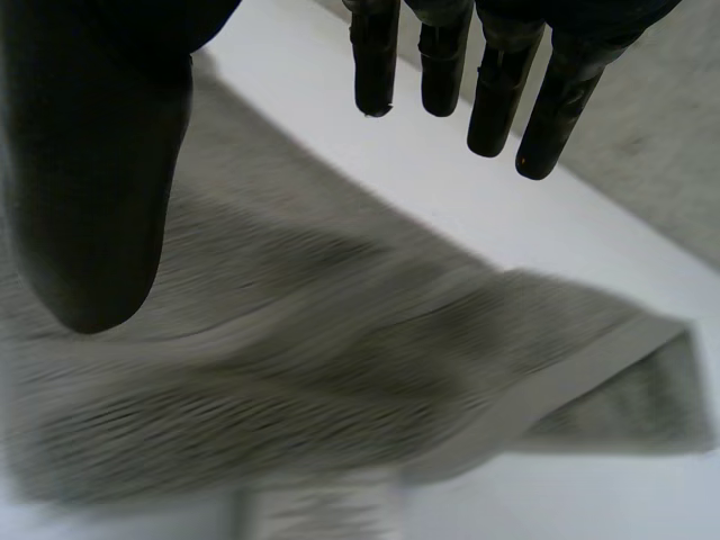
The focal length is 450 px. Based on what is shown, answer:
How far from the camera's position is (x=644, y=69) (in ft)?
1.80

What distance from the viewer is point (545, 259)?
14.86 inches

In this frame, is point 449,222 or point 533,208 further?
point 533,208

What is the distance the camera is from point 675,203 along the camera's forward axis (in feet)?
1.85

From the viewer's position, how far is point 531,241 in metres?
0.40

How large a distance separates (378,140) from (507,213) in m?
0.14

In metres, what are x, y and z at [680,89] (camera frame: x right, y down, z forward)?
(0.392, -0.214, 0.531)

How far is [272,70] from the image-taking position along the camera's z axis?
1.547 ft

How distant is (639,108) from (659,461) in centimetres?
48.6

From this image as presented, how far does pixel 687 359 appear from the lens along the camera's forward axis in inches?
13.42

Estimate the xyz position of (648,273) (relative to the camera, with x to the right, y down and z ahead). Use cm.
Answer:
(29.9, 0.8, 45.0)

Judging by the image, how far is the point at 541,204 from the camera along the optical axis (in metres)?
0.48

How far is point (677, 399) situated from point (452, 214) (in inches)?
8.10

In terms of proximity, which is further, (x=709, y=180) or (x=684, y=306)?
(x=709, y=180)

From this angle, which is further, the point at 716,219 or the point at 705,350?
the point at 716,219

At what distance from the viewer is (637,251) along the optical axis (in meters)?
0.49

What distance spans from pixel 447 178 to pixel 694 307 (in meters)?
0.27

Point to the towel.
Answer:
[338, 371]
